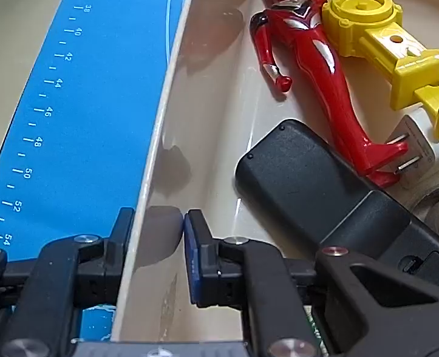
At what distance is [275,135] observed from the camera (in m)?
0.221

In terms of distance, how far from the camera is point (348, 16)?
228 mm

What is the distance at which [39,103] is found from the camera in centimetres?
24.8

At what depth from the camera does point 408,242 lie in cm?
18.3

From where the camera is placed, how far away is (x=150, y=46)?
0.859 feet

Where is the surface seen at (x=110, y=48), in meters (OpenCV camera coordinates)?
(-0.065, -0.079, 0.262)

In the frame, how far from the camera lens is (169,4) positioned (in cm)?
27.3

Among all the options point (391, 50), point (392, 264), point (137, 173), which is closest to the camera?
point (392, 264)

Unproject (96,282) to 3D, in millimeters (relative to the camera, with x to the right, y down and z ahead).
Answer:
(-26, 23, 94)

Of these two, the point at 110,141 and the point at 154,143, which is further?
the point at 110,141

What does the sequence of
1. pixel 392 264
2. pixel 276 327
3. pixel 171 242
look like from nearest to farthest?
pixel 276 327 → pixel 171 242 → pixel 392 264

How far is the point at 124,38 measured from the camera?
264mm

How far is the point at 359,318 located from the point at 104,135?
196 mm

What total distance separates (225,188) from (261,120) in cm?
4.4

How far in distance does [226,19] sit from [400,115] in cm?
11.3

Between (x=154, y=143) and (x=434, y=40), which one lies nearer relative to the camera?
(x=154, y=143)

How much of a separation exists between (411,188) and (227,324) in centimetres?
10.8

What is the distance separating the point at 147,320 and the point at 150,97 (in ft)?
0.501

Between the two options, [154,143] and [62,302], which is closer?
[62,302]

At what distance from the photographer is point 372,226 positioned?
192mm

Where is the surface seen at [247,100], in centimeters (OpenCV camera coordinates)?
(1.5, -4.2, 24.2)

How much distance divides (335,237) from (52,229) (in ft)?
0.457

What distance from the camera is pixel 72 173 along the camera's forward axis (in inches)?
9.22
